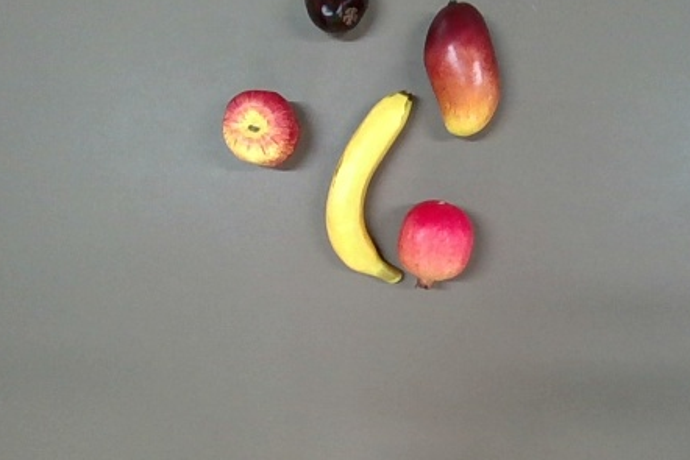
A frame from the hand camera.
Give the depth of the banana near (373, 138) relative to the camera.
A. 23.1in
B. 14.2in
A
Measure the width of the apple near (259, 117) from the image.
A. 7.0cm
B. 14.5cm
A
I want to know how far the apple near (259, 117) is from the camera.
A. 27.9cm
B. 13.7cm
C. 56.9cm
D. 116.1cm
C
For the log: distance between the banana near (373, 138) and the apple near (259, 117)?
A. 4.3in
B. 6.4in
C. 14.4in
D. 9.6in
A
